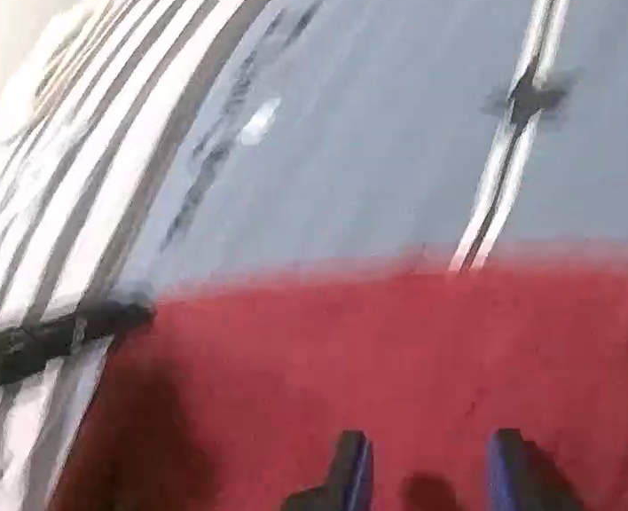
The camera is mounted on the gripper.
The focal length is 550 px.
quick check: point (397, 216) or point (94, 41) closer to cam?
Point (397, 216)
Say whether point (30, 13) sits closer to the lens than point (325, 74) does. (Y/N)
N
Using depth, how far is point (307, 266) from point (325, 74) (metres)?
About 0.127 meters
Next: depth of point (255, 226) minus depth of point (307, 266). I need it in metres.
About 0.037 meters
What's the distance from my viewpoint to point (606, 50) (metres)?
About 0.200 meters
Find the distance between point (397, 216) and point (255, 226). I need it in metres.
About 0.083 meters
